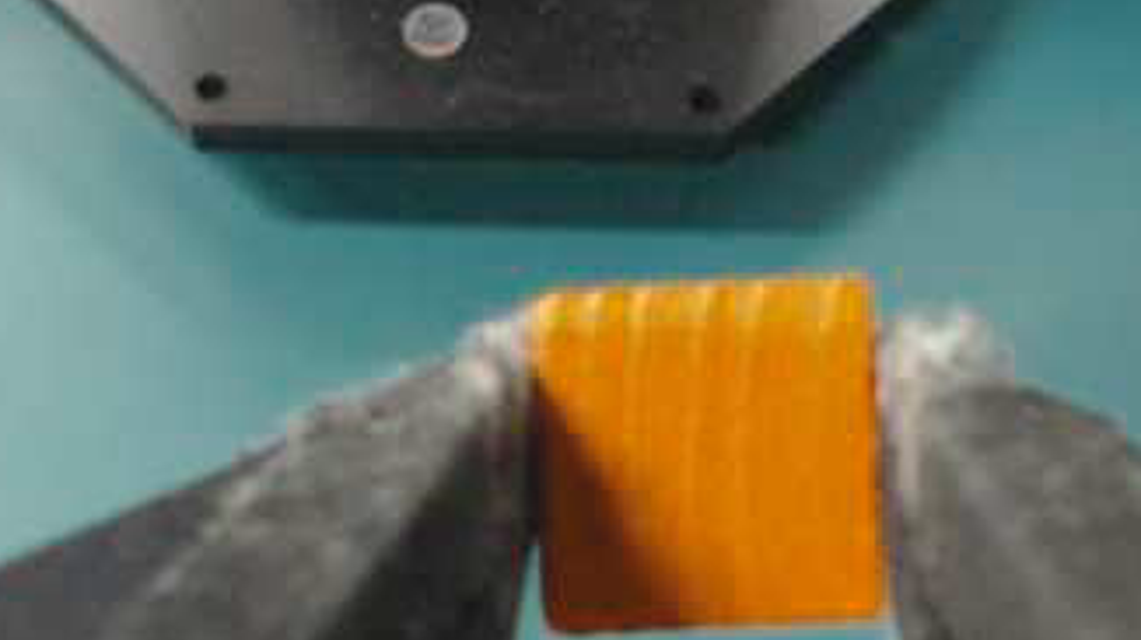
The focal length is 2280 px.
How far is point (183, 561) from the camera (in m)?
0.105
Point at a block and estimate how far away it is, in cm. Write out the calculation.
Pixel: (708, 445)
Endpoints: (700, 280), (714, 626)
Size in pixels = sqrt((714 - 700)^2 + (626 - 280)^2) = 346 px
Real size ≈ 2.2 cm
Distance from the camera = focal length * real size / size in pixels = 2280 * 2.2 / 346 = 14.5 cm
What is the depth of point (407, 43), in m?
0.366
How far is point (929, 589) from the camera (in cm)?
13.9
